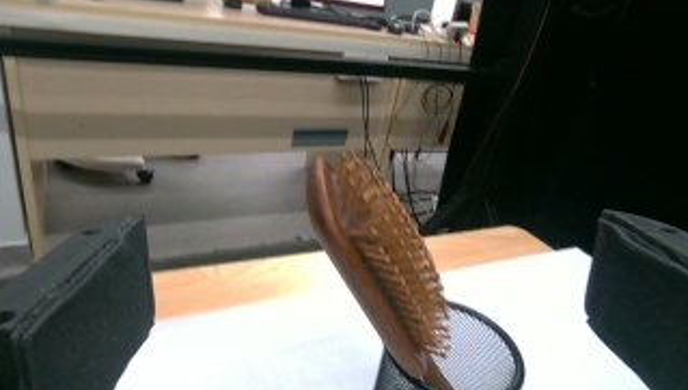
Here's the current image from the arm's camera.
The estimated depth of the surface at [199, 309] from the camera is 0.44 m.
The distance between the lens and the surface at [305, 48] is 1.43 m.
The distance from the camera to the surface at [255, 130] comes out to 1.53 m.
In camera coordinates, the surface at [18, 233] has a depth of 1.29 m.
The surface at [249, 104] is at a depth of 1.47 m.
